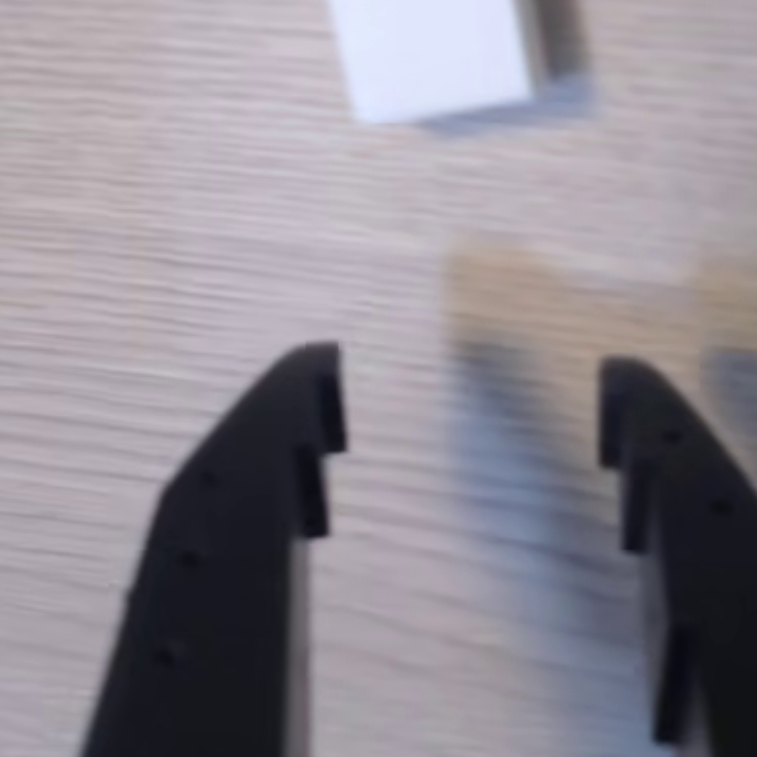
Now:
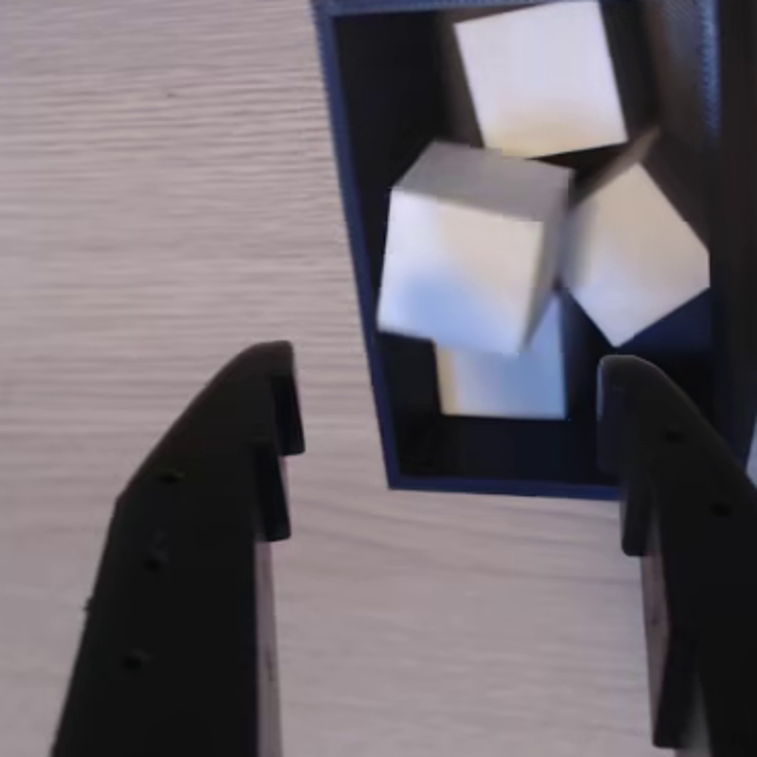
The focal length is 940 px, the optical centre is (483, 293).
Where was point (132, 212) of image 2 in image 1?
out of view
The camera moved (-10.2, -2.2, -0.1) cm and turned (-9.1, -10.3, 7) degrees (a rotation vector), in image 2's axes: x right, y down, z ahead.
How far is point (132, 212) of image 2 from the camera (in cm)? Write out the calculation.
Match in image 1: out of view, so can't triangulate
Depth ≈ 19.7 cm
